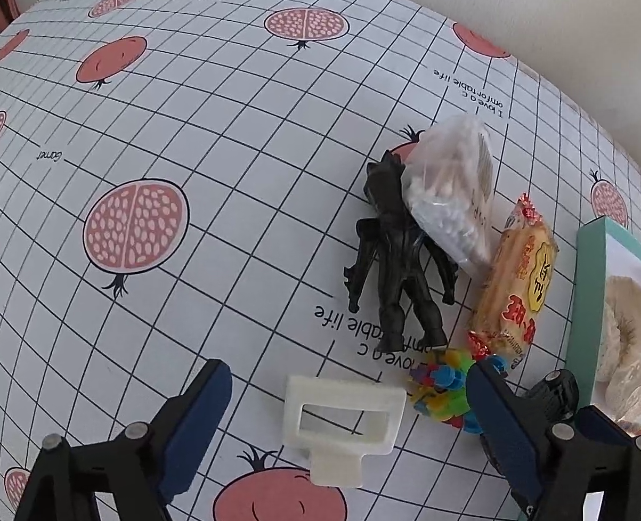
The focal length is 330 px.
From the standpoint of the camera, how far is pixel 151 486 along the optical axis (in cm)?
5.0

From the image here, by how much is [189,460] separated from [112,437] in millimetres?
113

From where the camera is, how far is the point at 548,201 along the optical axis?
0.665ft

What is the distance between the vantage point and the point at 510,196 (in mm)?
199

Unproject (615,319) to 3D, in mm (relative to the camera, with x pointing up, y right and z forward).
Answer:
(-39, 205, 156)

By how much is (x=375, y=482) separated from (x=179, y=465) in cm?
12.0

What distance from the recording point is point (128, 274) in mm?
159

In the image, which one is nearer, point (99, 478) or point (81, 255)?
point (99, 478)

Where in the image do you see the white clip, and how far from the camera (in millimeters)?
(342, 424), 149 millimeters

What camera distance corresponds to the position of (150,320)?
154 mm

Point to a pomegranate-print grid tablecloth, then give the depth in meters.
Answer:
(187, 133), 0.186 meters

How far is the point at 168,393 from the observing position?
0.475 ft

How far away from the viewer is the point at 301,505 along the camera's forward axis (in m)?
0.134

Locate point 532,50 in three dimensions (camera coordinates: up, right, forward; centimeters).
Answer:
(25.9, 24.6, 27.0)

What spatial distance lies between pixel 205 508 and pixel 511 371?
192mm

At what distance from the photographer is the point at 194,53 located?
0.208m

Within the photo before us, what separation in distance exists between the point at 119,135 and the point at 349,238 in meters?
0.172

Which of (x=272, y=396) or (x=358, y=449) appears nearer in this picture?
(x=358, y=449)

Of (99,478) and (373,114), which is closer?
(99,478)
